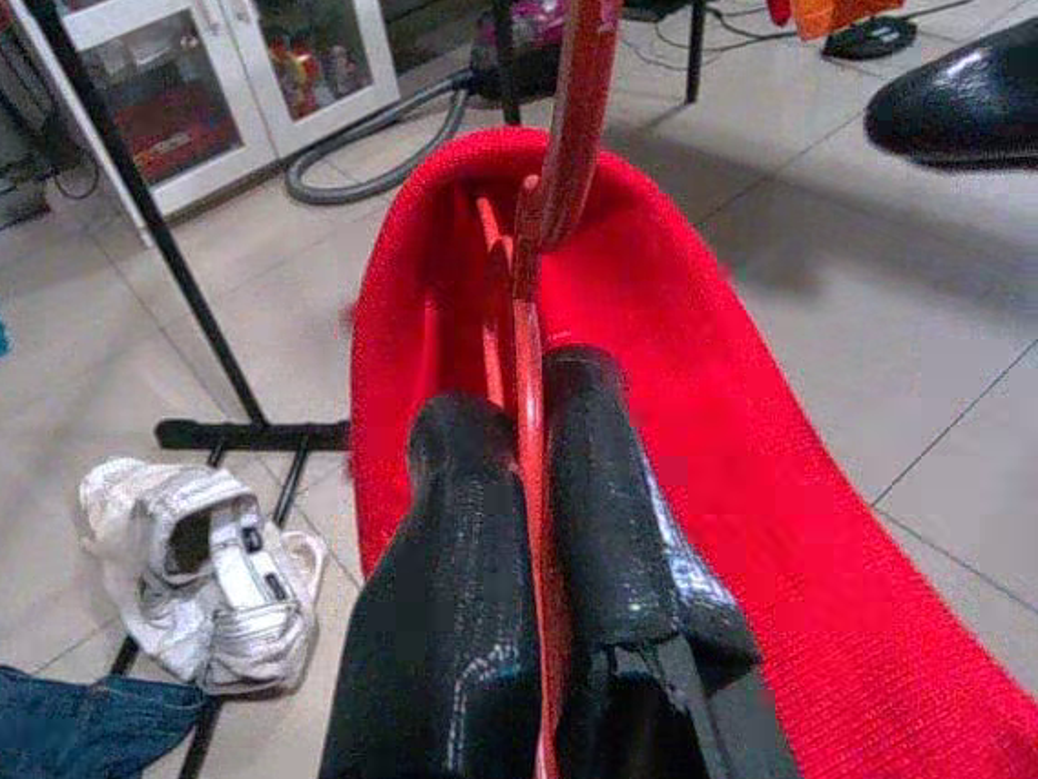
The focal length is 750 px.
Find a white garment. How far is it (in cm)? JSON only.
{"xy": [212, 588], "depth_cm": 91.9}
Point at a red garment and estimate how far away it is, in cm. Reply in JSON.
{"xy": [723, 422], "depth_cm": 14.1}
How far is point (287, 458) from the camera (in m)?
1.117
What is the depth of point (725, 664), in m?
0.061
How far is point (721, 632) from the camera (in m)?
0.061
